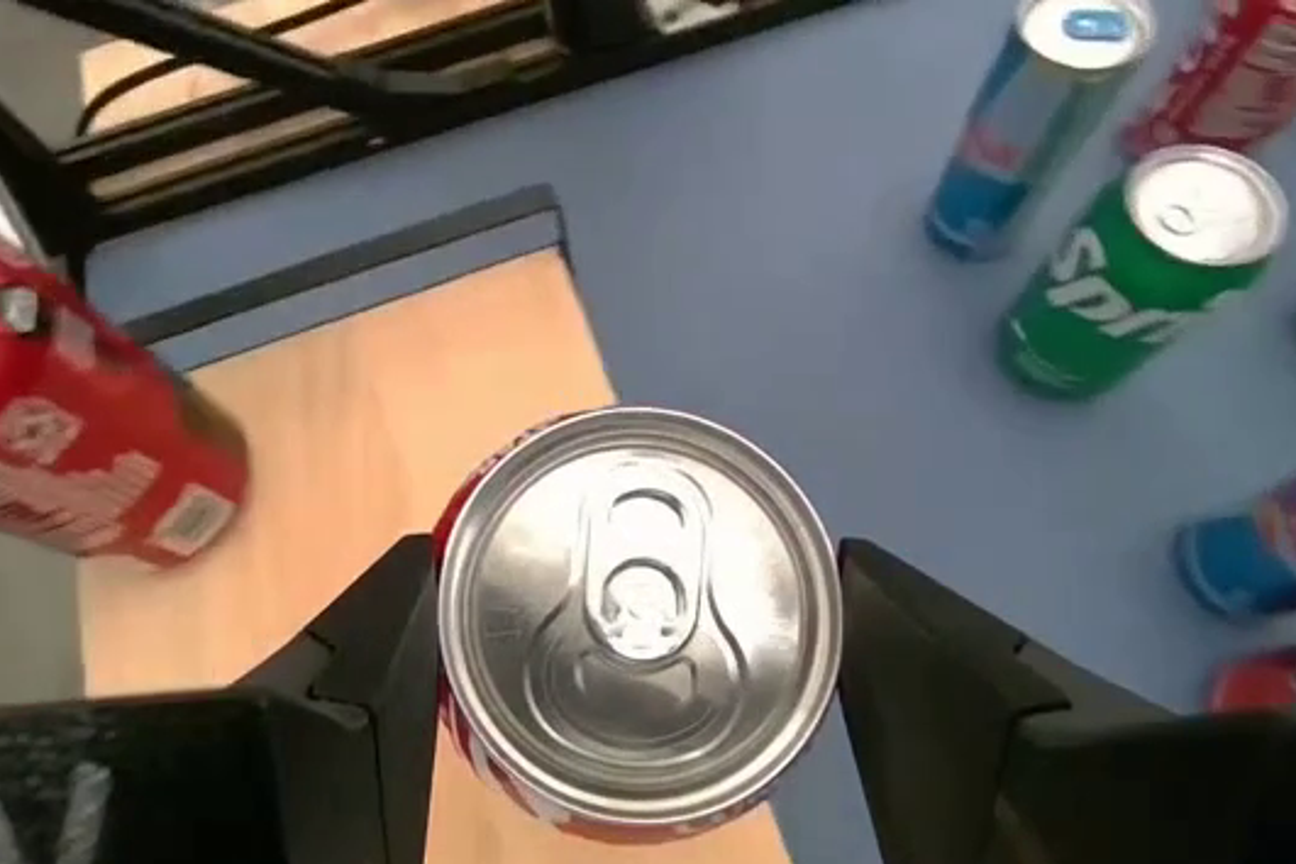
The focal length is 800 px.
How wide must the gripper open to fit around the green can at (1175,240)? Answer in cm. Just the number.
6.4
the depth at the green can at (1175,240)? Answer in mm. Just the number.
295
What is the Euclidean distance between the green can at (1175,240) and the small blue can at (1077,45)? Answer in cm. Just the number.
9.3
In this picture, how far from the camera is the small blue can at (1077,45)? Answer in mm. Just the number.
321
